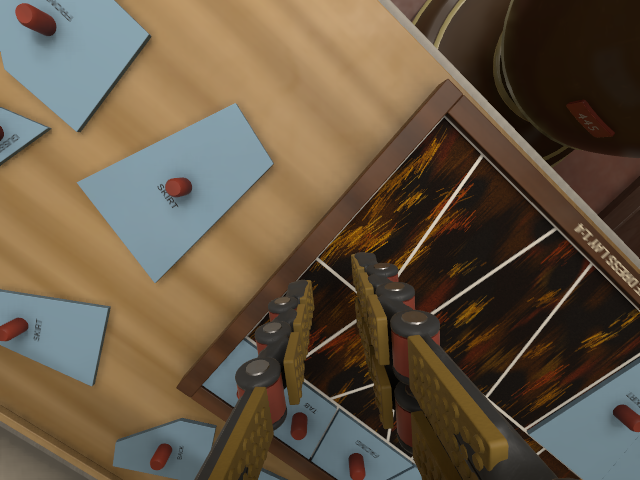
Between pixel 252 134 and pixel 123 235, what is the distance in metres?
0.124

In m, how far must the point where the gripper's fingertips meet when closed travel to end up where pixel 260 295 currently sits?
0.086

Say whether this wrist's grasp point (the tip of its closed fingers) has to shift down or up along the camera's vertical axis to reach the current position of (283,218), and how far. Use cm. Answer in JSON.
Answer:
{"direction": "up", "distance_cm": 5.1}

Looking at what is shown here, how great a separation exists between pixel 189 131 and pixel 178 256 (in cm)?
9.2

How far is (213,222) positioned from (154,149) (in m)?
0.064

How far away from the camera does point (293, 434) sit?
246mm

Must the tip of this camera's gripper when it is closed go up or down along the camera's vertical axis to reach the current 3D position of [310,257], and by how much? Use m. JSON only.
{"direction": "up", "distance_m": 0.022}

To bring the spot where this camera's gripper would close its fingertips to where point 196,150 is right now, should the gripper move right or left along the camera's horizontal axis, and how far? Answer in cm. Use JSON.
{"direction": "left", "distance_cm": 9.4}

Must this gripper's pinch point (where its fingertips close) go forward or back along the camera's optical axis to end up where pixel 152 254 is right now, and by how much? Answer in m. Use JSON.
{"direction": "forward", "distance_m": 0.076}

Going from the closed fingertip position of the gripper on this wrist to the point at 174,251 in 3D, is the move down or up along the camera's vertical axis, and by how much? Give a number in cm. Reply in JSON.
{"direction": "up", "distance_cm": 2.6}

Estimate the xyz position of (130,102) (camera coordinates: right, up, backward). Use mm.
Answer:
(-131, 95, -219)

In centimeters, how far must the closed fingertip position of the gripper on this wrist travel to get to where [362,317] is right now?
1.6

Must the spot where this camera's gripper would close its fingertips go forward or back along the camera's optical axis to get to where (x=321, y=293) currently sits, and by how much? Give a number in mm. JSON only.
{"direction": "forward", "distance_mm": 74}

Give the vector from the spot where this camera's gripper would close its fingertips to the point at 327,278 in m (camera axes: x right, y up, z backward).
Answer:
(-0.002, 0.006, -0.071)

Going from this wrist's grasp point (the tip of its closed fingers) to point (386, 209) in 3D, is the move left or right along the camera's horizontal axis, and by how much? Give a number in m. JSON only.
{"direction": "right", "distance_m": 0.040}

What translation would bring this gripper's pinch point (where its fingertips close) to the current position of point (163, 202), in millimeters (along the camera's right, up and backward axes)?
(-122, 62, -67)

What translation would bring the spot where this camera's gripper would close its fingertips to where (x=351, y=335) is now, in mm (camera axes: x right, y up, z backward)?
(17, -40, -83)

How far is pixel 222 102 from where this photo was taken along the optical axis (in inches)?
8.63

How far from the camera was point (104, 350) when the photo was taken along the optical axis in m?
0.266

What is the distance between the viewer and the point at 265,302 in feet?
0.771
